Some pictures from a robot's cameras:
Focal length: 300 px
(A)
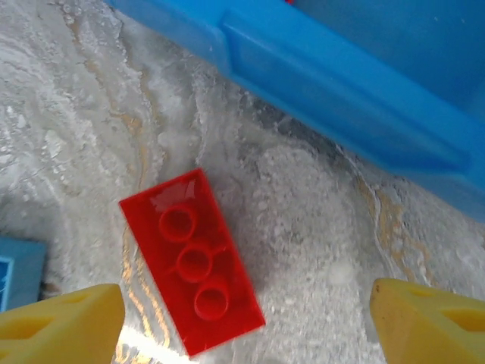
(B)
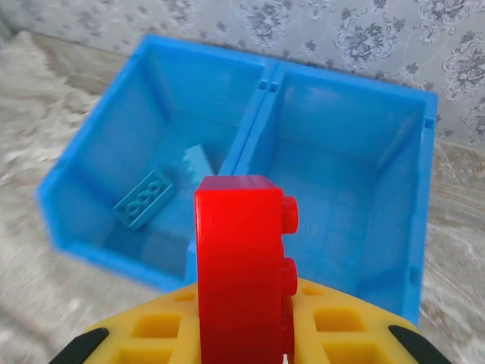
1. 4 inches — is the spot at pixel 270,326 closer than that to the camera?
yes
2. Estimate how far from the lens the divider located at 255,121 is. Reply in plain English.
Somewhere near 10.4 inches.
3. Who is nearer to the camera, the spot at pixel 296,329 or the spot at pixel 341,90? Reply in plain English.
The spot at pixel 296,329, by the look of it.
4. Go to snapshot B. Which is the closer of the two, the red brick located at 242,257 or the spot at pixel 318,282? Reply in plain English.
The red brick located at 242,257 is closer to the camera.
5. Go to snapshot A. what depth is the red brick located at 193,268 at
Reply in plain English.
Its depth is about 4.4 inches.
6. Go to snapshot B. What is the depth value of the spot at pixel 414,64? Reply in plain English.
Maybe 12.7 inches.
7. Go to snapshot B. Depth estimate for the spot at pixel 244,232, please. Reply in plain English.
2.4 inches, roughly.
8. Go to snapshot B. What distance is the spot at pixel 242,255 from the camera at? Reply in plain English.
That's 2.5 inches.
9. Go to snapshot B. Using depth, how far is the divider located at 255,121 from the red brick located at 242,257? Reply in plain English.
Roughly 8.4 inches in a straight line.
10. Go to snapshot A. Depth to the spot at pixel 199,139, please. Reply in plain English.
5.0 inches, roughly.
